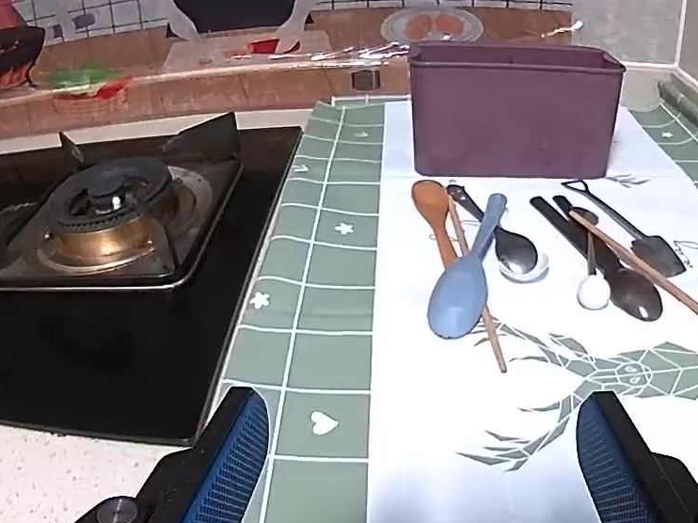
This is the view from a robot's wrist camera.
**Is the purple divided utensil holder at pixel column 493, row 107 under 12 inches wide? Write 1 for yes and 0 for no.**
1

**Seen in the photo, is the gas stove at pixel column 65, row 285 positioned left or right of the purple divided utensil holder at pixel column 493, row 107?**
left

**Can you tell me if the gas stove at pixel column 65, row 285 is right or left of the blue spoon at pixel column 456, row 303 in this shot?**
left

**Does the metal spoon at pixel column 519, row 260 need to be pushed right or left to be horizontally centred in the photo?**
left

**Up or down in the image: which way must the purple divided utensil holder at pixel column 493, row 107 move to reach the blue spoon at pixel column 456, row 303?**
down

